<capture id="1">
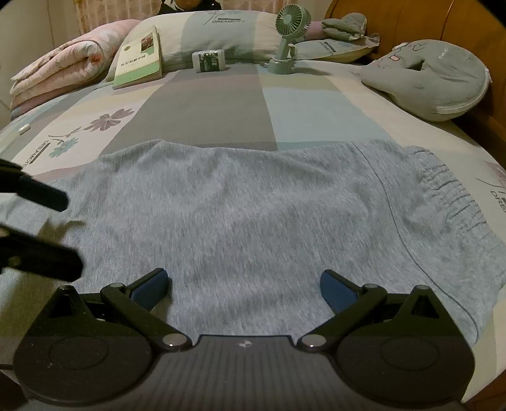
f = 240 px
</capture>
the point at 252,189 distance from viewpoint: 8 inches
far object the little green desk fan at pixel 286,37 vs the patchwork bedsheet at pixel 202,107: The little green desk fan
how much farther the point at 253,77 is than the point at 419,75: 7 inches
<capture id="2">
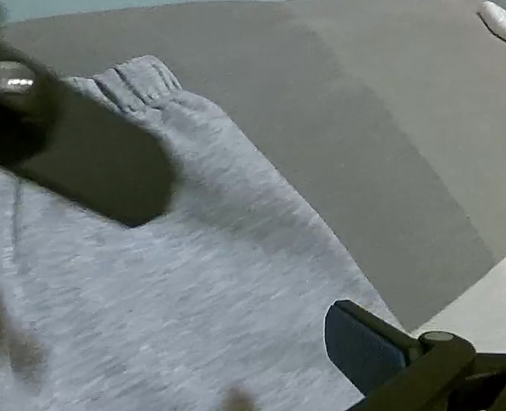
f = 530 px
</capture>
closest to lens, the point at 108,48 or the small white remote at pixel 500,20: The point at 108,48
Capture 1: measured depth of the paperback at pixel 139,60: 23 inches
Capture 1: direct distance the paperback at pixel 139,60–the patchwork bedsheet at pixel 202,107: 19 inches
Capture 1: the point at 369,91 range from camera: 17 inches
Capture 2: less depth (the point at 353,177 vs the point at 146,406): The point at 146,406
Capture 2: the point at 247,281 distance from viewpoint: 9 inches
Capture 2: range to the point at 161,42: 11 inches
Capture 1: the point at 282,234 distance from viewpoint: 6 inches
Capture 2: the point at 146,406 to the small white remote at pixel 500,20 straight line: 21 inches
